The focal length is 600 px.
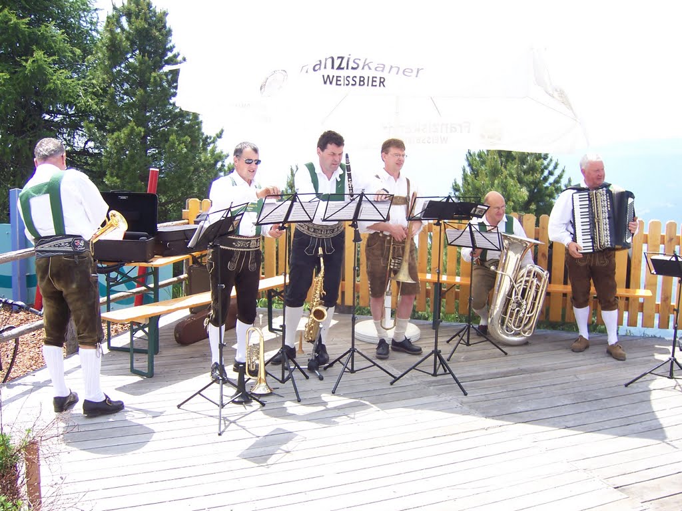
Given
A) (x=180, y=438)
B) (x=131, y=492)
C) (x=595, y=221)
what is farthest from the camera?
(x=595, y=221)

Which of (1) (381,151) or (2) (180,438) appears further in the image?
(1) (381,151)

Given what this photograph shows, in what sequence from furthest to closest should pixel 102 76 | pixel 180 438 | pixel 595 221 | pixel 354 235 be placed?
pixel 102 76 > pixel 595 221 > pixel 354 235 > pixel 180 438

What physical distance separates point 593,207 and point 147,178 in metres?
15.3

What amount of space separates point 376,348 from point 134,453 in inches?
110

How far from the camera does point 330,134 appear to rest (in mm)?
4863

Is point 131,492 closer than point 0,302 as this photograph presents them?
Yes

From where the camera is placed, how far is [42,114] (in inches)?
923

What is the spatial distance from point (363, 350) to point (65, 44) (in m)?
22.9

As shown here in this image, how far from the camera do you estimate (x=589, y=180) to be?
5832mm

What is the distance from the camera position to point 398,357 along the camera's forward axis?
19.0ft

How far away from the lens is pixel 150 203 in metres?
6.20

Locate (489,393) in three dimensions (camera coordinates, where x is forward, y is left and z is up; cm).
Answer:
(493, -122, -114)

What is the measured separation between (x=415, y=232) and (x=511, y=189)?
380cm

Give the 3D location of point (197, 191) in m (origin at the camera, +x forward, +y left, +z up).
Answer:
(18.34, 4.40, 1.95)

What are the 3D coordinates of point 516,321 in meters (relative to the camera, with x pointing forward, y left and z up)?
(6.08, -1.78, -0.67)

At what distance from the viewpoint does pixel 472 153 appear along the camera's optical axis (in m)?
9.66

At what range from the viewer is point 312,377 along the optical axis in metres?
5.20

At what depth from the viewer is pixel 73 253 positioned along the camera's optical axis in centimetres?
409

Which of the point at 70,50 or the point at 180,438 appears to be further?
the point at 70,50

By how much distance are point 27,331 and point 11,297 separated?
475 centimetres

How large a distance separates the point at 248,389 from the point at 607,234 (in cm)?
365

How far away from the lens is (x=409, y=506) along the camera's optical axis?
3.24 metres
